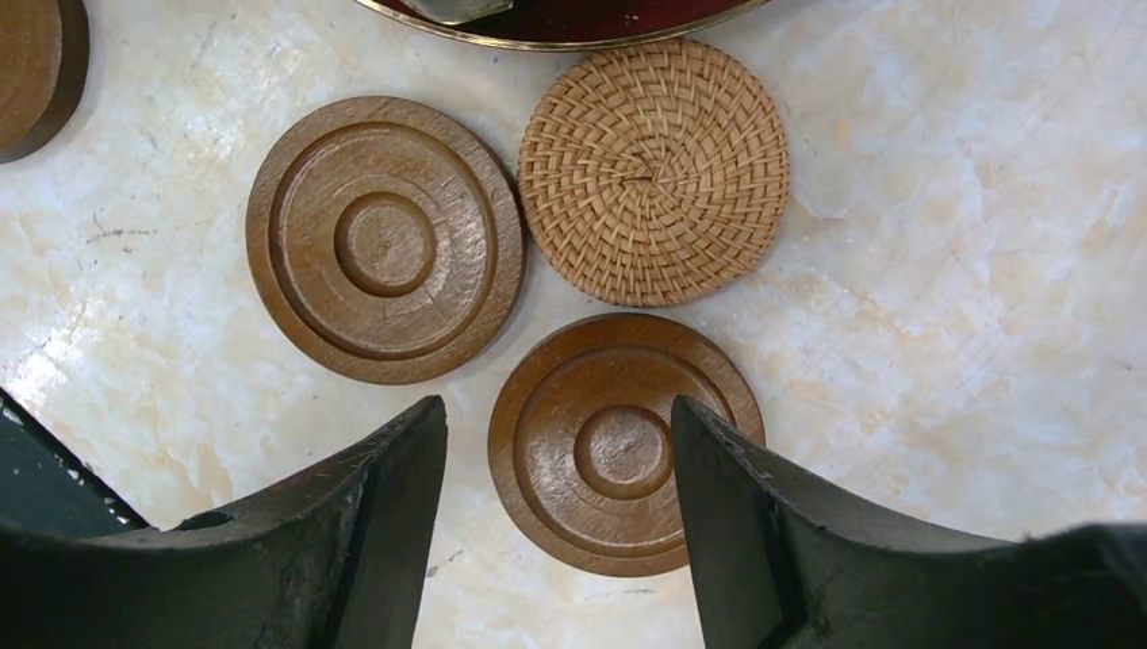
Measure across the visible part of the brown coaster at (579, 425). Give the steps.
Actual span ≈ 10.9 cm
Edge pixels: (547, 550), (688, 327)
Span in pixels = √((688 − 547)² + (550 − 327)²) = 264 px
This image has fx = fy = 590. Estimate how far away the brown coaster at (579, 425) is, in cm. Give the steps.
Distance = focal length × actual span ÷ span in pixels = 590 × 10.9 ÷ 264 = 24.4 cm
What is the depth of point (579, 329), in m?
0.224
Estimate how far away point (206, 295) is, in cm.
24.4
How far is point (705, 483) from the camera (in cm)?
11.3
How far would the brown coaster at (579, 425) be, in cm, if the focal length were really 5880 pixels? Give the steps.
Distance = focal length × actual span ÷ span in pixels = 5880 × 10.9 ÷ 264 = 242.8 cm
